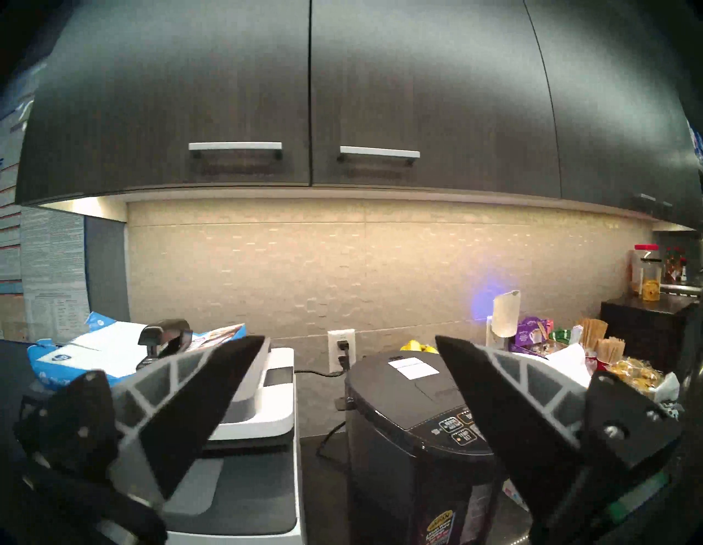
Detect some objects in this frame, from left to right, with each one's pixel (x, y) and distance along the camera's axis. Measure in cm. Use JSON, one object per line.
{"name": "white printer", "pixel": [244, 488], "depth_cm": 28.8}
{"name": "white electrical outlet", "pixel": [334, 352], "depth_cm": 72.7}
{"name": "dark wood cabinet", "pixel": [452, 94], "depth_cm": 37.9}
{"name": "purple snack package", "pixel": [529, 333], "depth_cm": 85.4}

